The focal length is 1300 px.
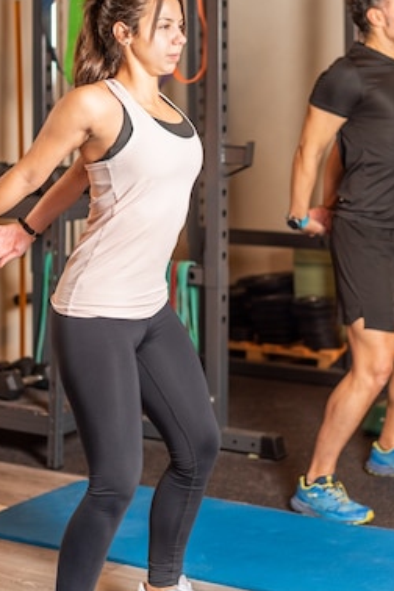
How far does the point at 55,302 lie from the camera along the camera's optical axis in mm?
2568

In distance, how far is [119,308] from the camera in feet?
8.27

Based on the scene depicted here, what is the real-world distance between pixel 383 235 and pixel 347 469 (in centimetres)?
85

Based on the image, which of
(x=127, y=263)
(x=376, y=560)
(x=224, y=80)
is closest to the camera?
(x=127, y=263)

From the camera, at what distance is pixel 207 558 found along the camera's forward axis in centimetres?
329

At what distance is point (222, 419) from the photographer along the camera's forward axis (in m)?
4.44

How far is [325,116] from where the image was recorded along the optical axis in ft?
12.3

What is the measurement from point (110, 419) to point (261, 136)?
3.74 meters

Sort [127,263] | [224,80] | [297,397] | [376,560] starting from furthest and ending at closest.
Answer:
1. [297,397]
2. [224,80]
3. [376,560]
4. [127,263]

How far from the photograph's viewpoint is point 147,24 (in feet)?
8.32

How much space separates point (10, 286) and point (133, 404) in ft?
9.44

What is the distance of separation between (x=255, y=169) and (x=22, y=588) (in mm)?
3309

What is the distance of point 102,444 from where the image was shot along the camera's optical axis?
250cm

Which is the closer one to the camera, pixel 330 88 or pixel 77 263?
pixel 77 263

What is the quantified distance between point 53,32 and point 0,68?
757mm

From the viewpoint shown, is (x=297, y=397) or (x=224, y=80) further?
(x=297, y=397)

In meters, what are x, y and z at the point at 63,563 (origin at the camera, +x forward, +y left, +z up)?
(2.57, 0.26, -0.53)

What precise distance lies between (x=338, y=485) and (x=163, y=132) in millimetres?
1548

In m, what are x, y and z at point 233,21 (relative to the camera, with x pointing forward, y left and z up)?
(6.08, -0.17, 1.29)

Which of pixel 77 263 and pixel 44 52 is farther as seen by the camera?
pixel 44 52

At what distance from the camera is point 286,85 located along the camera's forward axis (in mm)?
5981

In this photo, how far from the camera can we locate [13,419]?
433cm

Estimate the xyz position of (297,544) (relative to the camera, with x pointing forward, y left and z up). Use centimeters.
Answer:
(339, -26, -65)
